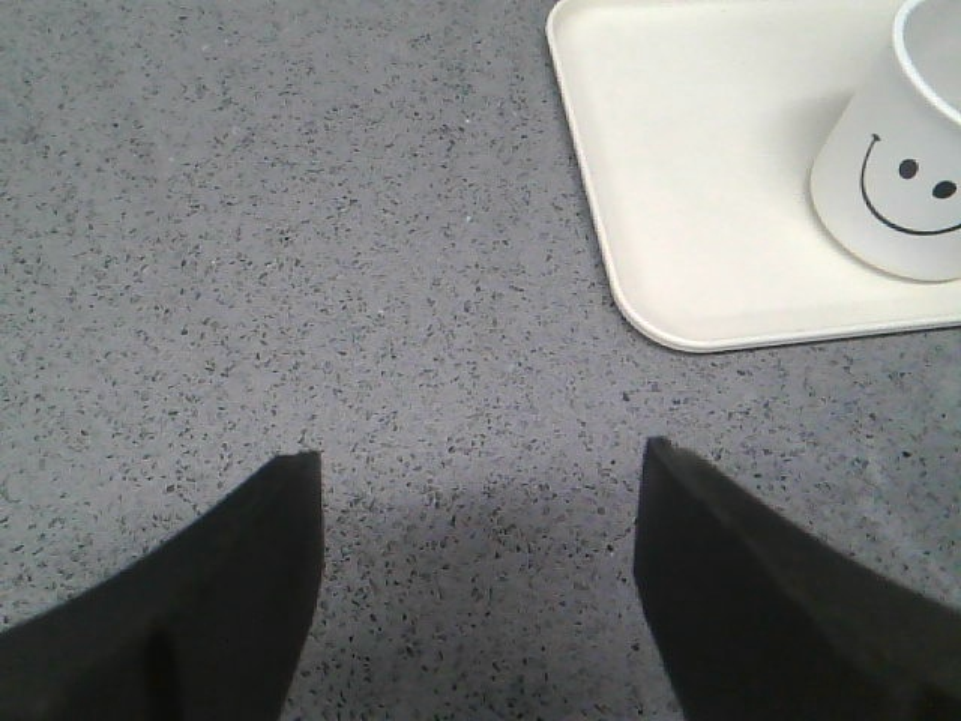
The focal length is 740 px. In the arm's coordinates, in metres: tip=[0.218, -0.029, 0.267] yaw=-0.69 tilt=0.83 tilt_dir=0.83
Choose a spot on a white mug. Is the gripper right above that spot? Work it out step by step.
White mug: at (886, 173)
Where the gripper would land: (434, 632)
Offset right in the image ~ 0.171 m
Offset up in the image ~ 0.173 m
Image right, in the arm's axes = (cos(yaw), sin(yaw)) = (cos(-0.69), sin(-0.69)) = (0.771, -0.637)
Image up, in the arm's axes = (-sin(yaw), cos(yaw)) = (0.637, 0.771)
Move = offset right * image right + offset up * image up = 0.171 * (0.771, -0.637) + 0.173 * (0.637, 0.771) = (0.242, 0.024) m
Target = tip + move = (0.218, -0.029) + (0.242, 0.024) = (0.460, -0.005) m
Length of the move = sqrt(0.242**2 + 0.024**2) = 0.243 m
Lined up (within 0.02 m)? 0.243 >= 0.02, so no
